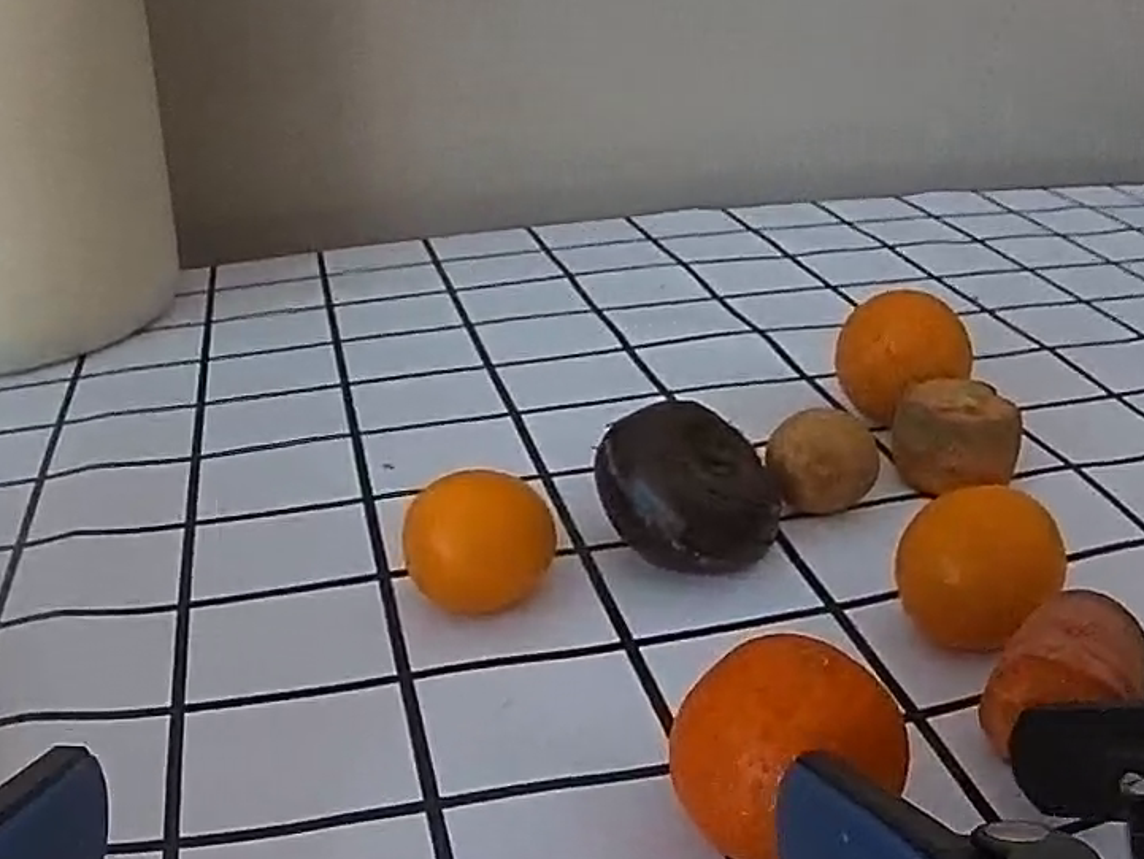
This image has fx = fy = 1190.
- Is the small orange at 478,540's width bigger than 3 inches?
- no
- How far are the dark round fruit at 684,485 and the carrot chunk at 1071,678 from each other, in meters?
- approx. 0.10 meters
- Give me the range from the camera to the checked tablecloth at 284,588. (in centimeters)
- approx. 28 centimeters
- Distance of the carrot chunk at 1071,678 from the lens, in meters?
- approx. 0.18 meters
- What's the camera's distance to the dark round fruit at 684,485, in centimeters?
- approx. 26 centimeters
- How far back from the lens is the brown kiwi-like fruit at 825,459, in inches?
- approx. 11 inches
